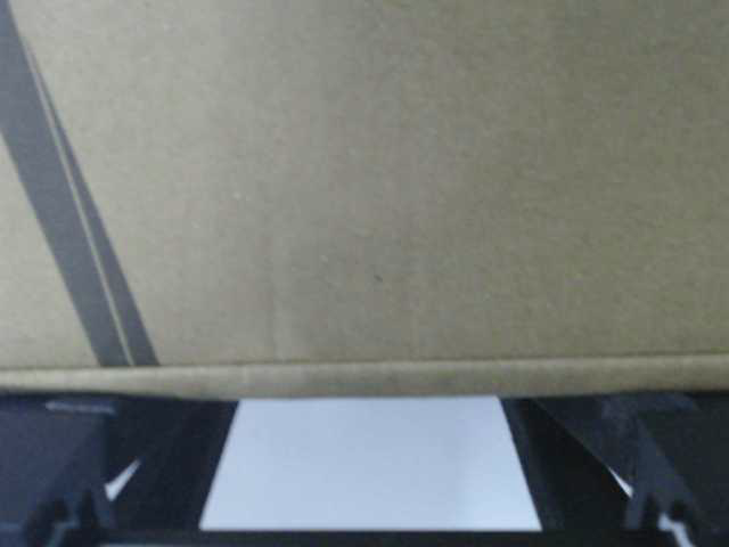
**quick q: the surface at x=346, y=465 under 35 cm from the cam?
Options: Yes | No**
Yes

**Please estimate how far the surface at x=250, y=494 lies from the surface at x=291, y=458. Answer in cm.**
2.1 cm

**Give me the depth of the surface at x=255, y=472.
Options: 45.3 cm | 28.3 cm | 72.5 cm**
28.3 cm

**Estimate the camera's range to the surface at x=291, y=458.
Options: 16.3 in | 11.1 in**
11.1 in

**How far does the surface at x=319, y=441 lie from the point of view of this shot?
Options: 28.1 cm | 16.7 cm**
28.1 cm

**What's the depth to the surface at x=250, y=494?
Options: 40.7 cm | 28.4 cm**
28.4 cm

